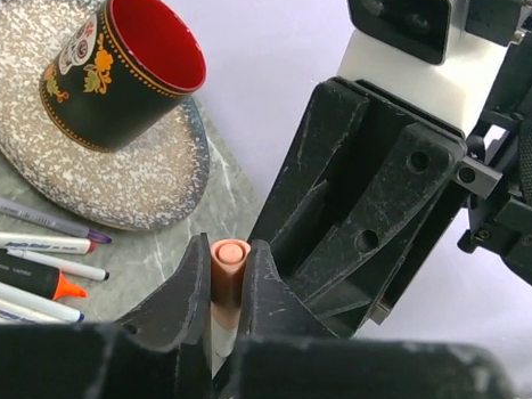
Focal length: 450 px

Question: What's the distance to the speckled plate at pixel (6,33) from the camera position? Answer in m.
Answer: 0.389

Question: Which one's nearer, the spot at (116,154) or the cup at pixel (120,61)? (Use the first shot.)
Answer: cup at pixel (120,61)

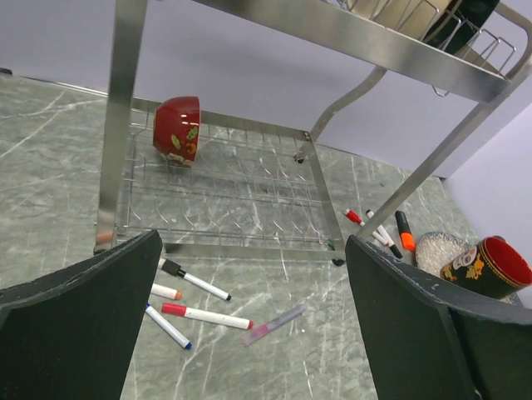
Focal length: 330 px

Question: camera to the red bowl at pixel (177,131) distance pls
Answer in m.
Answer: 0.483

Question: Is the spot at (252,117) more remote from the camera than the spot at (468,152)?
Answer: Nope.

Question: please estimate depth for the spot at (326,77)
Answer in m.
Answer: 0.707

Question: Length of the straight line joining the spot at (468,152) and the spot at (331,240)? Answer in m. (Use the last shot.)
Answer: 0.593

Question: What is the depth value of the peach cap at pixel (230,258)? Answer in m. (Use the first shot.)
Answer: 0.123

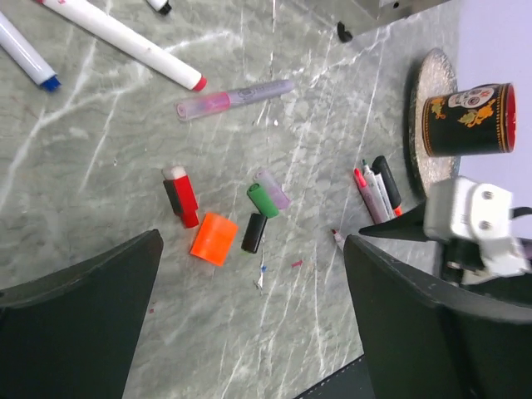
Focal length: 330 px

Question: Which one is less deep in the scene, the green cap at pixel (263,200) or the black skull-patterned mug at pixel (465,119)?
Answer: green cap

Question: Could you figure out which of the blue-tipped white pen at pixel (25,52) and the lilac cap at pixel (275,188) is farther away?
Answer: lilac cap

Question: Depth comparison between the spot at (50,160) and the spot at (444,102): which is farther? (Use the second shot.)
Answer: spot at (444,102)

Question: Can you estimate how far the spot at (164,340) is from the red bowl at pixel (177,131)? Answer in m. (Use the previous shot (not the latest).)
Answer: 0.287

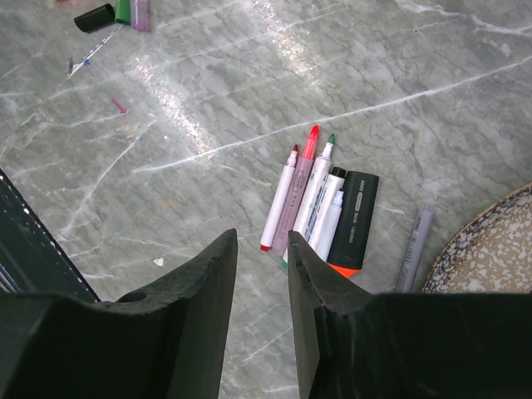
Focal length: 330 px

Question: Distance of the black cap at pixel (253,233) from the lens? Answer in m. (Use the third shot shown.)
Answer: 0.254

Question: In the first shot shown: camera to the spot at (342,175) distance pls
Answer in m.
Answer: 0.184

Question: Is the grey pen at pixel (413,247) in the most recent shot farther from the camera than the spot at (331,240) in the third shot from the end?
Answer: Nope.

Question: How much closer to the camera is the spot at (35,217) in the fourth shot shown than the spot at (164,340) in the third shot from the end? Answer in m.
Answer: 0.094

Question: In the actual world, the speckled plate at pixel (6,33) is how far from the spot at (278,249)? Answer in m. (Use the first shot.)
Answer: 0.362

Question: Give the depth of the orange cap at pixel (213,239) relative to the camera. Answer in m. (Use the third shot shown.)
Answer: 0.219

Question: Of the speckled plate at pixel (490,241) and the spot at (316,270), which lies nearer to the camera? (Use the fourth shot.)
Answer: spot at (316,270)

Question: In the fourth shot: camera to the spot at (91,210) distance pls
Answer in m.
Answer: 0.290

